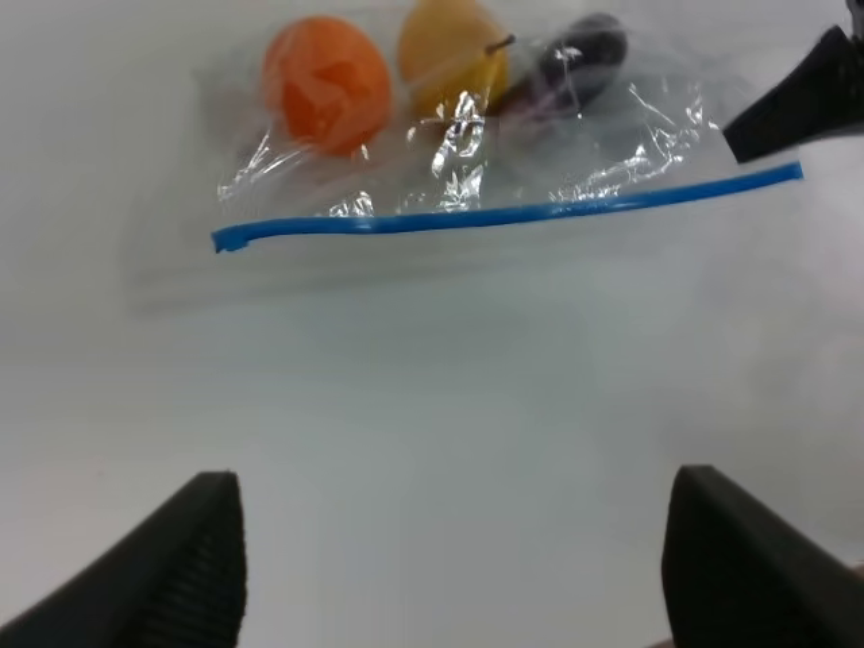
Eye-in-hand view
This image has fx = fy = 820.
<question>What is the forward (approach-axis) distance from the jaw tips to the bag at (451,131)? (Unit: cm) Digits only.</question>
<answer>39.3</answer>
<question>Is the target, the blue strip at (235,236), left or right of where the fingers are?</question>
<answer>left</answer>
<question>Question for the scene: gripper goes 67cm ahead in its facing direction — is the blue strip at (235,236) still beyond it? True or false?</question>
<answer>False</answer>
